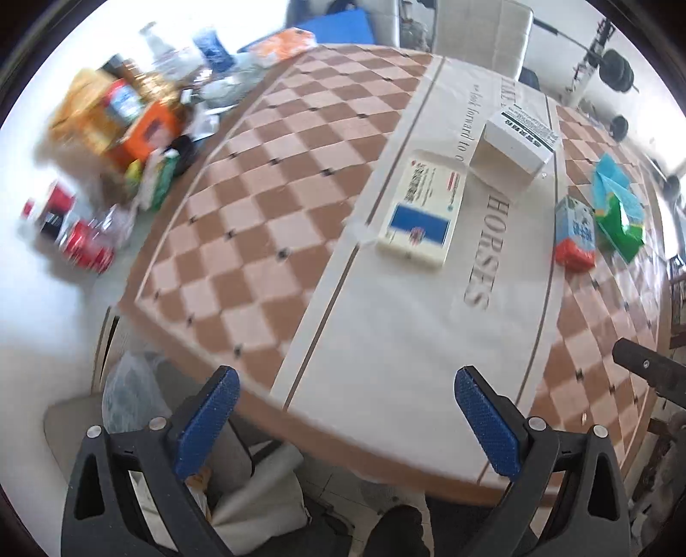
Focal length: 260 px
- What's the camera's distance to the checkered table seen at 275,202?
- I'd say 306 mm.
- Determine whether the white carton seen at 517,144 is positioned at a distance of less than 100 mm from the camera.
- no
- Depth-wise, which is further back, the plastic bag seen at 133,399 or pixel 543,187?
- Probably the plastic bag seen at 133,399.
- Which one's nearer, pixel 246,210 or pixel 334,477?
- Pixel 246,210 sits closer.
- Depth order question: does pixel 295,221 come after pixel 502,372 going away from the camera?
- yes
